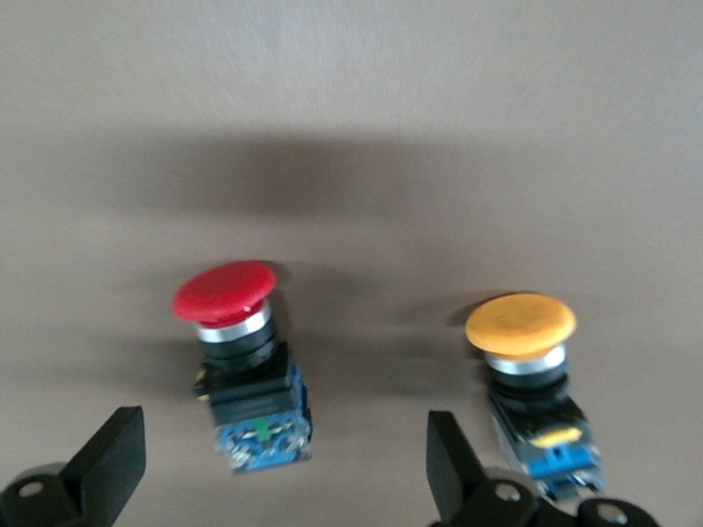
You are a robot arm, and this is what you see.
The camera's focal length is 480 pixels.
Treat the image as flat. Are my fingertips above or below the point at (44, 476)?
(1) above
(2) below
1
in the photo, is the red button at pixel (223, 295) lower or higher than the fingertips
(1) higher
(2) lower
1
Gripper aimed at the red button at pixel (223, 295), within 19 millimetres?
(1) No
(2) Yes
1
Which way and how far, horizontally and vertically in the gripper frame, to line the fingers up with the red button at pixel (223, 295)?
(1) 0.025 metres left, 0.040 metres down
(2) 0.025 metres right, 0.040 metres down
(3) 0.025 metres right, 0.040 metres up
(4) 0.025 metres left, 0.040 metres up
4
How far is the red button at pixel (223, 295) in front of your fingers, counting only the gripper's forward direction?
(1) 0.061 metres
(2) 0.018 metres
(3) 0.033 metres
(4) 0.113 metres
2
